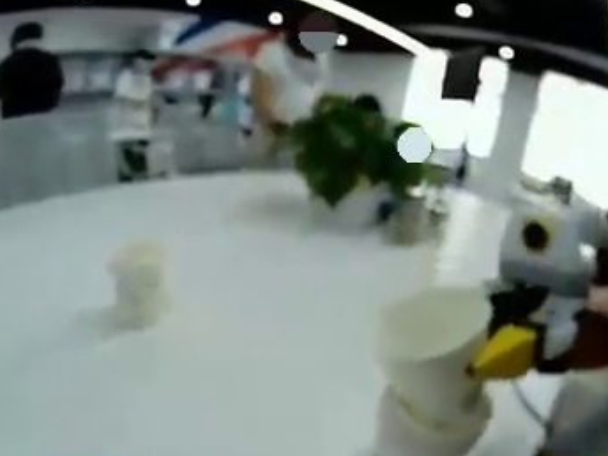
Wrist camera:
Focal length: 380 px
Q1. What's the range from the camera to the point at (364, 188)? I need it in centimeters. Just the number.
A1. 84.2

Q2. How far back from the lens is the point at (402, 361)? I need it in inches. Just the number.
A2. 7.0

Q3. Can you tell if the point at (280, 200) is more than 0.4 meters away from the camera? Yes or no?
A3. Yes

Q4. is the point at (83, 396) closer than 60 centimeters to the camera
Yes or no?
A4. Yes

